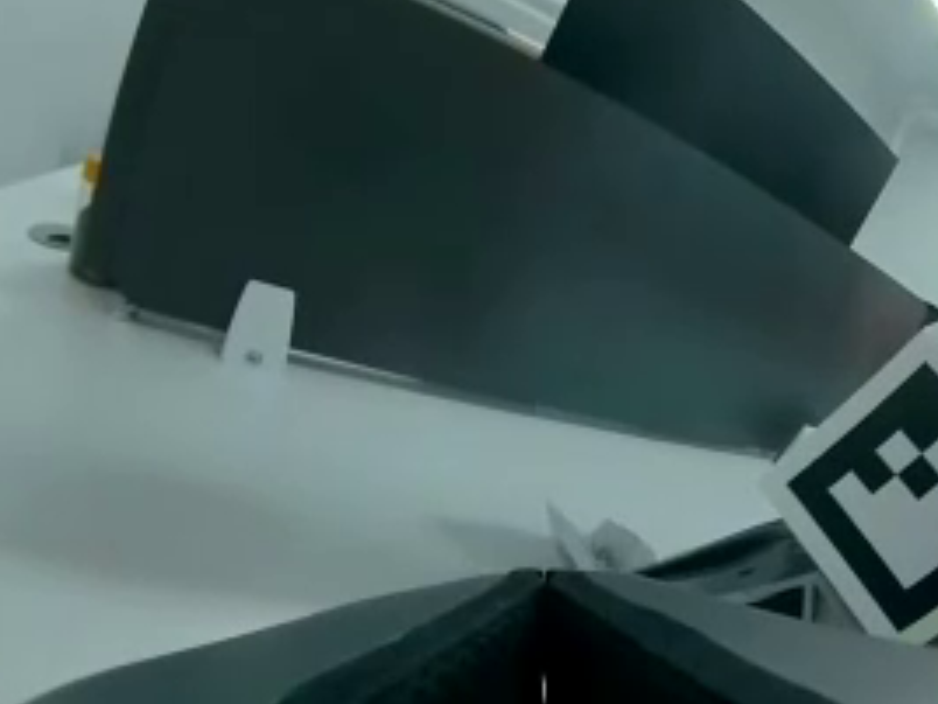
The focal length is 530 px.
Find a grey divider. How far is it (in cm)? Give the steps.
Location: (470, 225)
Edge pixels: (464, 389), (562, 78)
Size in the image = √((562 - 464)² + (389 - 78)²) = 326 px
Real size ≈ 23.6 cm
Distance = focal length · real size / size in the image = 530 · 23.6 / 326 = 38.4 cm
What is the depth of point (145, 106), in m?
0.26
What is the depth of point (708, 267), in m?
0.44
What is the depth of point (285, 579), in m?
0.19
